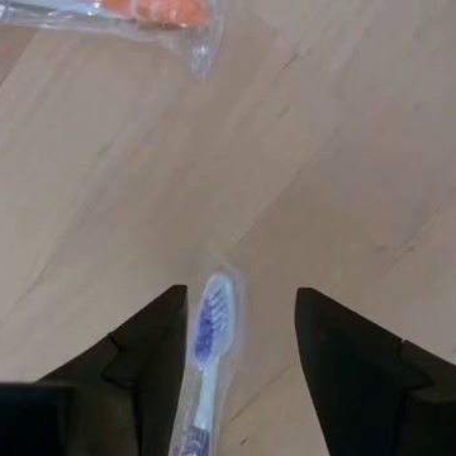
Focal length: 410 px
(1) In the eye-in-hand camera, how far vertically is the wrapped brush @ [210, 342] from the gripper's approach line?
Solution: down by 4.0 centimeters
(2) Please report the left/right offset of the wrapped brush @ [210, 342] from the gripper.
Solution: left by 0.7 centimeters
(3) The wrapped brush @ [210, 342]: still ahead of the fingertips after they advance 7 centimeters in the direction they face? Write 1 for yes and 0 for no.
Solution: 0
